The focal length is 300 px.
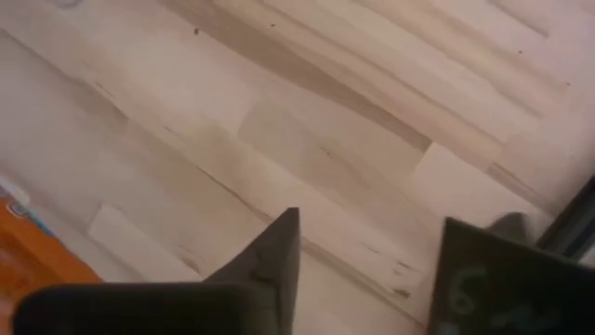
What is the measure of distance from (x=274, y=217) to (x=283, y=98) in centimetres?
11.2

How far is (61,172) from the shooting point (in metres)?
0.32

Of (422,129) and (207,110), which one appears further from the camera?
(207,110)

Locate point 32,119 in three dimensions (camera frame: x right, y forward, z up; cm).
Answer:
(-28.4, 32.2, 5.3)

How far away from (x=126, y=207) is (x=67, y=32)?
0.623 ft

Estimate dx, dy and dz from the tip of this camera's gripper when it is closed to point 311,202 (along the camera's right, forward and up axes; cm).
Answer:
(0.5, 17.4, -1.3)

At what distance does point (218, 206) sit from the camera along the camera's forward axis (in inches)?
11.72

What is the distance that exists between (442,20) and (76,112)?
365 mm

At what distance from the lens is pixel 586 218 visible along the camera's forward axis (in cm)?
23.1

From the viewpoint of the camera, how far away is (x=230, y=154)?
0.29m

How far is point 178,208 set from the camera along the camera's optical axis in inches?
12.00

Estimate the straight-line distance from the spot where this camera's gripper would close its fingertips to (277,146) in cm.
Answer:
18.1

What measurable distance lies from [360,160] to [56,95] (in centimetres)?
32.2

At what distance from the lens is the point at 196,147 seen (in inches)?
11.66

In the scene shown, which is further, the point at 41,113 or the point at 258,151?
the point at 41,113

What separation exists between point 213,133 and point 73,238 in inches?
7.85

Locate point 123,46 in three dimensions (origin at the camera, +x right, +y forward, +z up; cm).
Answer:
(-17.2, 29.9, 12.2)

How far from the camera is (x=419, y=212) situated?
268 mm

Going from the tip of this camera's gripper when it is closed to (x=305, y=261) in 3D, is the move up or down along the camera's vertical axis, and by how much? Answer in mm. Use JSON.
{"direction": "down", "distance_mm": 70}

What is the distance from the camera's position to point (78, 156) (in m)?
0.32

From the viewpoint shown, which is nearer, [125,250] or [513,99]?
[513,99]

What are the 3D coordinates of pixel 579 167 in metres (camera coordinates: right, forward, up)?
(0.233, 0.245, 0.002)

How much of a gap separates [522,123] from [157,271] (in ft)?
1.21

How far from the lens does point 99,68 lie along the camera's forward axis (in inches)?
12.02

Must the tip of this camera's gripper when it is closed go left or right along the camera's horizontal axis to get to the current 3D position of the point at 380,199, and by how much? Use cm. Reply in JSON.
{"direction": "right", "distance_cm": 6.7}
